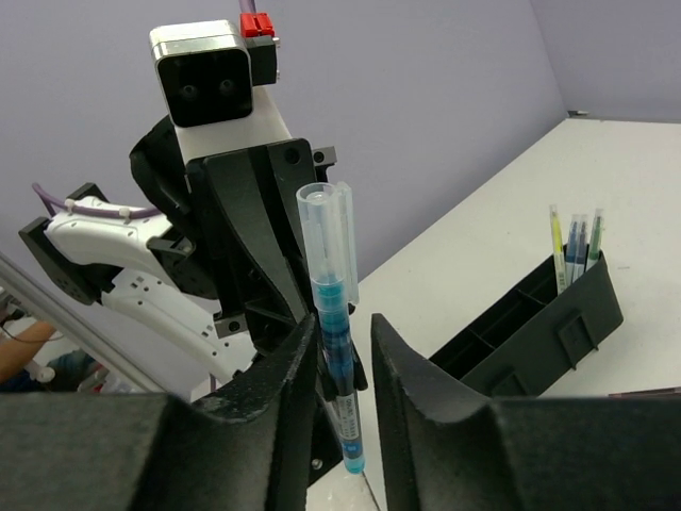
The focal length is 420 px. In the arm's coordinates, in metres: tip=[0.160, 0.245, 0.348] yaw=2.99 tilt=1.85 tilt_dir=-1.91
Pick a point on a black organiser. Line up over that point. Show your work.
Black organiser: at (533, 335)
Where the gripper would land: (344, 312)
Gap right in the picture ≈ 0.056 m
Gap up in the picture ≈ 0.200 m (as if seen from straight overhead; perspective puts the point's pixel below the landing spot)
Picture right, in the arm's axes = (cos(yaw), sin(yaw)) = (cos(2.99), sin(2.99)) = (-0.989, 0.151)
Picture up, in the arm's axes = (-sin(yaw), cos(yaw)) = (-0.151, -0.989)
Move = gap right × picture right + gap up × picture up = 0.056 × (-0.989, 0.151) + 0.200 × (-0.151, -0.989) = (-0.086, -0.189) m
New position = tip + move = (0.160, 0.245) + (-0.086, -0.189) = (0.074, 0.056) m
Length of the move = √((-0.086)² + (-0.189)²) = 0.208 m
Lined up before moving (within 0.02 m)? 0.208 ≥ 0.02, so no
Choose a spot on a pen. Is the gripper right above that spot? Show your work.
Pen: at (325, 204)
Where the gripper would land: (344, 312)
Gap right in the picture ≈ 0.017 m (as if seen from straight overhead; perspective puts the point's pixel left of the landing spot)
Gap up in the picture ≈ 0.000 m
Picture right, in the arm's axes = (cos(yaw), sin(yaw)) = (cos(2.99), sin(2.99)) = (-0.989, 0.151)
Picture up, in the arm's axes = (-sin(yaw), cos(yaw)) = (-0.151, -0.989)
Move = gap right × picture right + gap up × picture up = 0.017 × (-0.989, 0.151) + 0.000 × (-0.151, -0.989) = (-0.017, 0.003) m
New position = tip + move = (0.160, 0.245) + (-0.017, 0.003) = (0.143, 0.248) m
Length of the move = √((-0.017)² + 0.003²) = 0.017 m
Lined up (within 0.02 m)? 0.017 < 0.02, so yes
